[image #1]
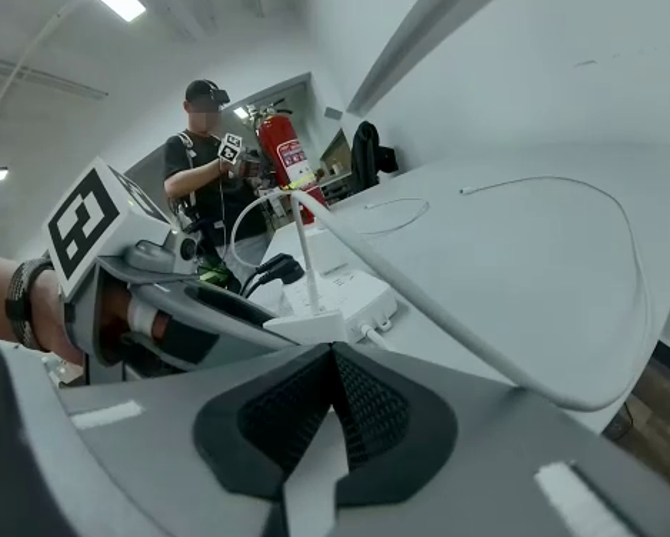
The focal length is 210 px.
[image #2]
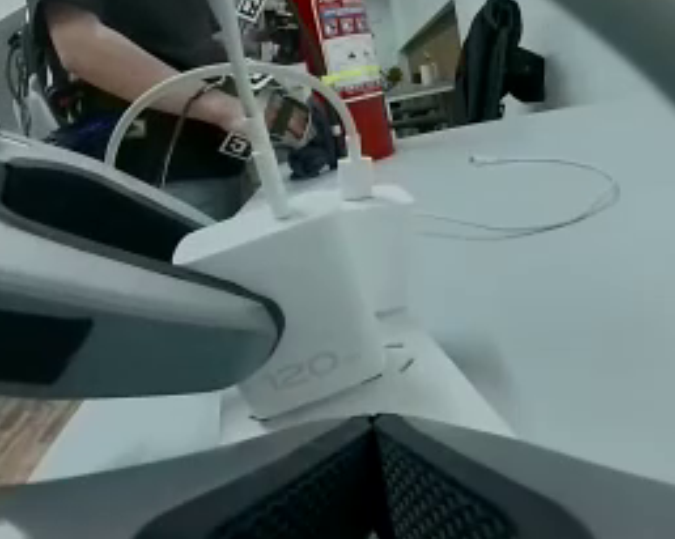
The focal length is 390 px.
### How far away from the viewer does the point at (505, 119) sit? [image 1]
roughly 63.6 centimetres

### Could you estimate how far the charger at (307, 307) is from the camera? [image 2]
roughly 12.1 centimetres

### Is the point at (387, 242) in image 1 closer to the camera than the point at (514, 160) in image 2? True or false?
true

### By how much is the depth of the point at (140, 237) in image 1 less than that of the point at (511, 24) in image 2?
124.3 centimetres

